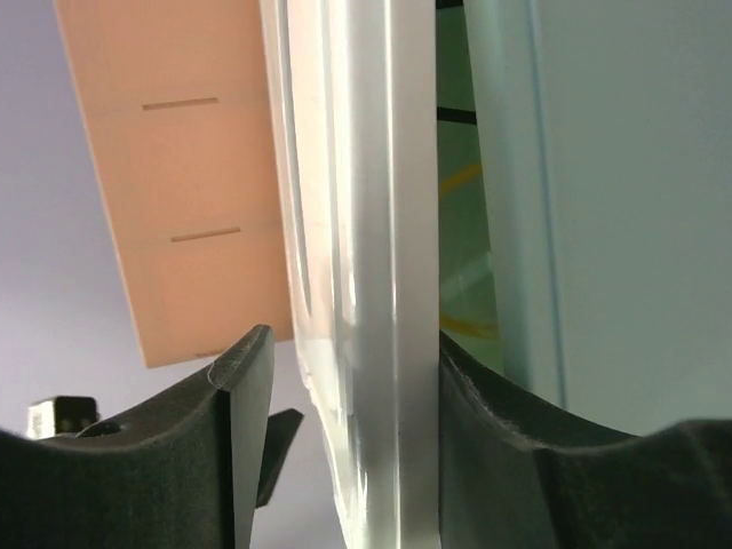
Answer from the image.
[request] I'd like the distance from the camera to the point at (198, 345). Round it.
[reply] ~33 centimetres
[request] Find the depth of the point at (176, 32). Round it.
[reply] ~28 centimetres
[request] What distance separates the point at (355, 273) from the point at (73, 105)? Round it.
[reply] ~61 centimetres
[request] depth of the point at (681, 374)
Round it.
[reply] ~13 centimetres
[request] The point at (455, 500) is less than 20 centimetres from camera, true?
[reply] Yes
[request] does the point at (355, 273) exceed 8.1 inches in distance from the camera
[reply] No
